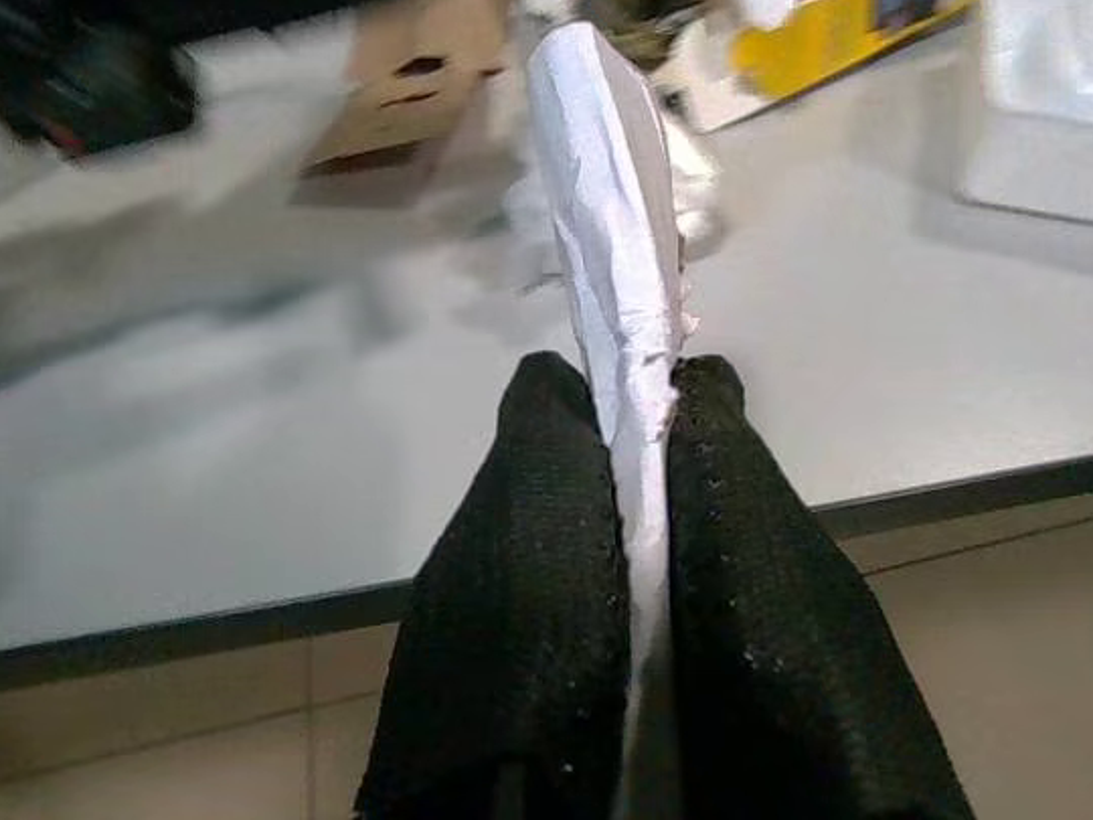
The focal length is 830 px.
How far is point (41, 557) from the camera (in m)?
0.171
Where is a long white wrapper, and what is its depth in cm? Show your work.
Pixel: (602, 142)
Edge pixels: (587, 24), (673, 746)
Apparent span = sqrt((673 - 587)^2 + (746 - 24)^2) = 727 px
True span ≈ 7.3 cm
Distance from the camera = focal length * true span / apparent span = 830 * 7.3 / 727 = 8.3 cm
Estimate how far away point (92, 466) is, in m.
0.187
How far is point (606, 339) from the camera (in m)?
0.081
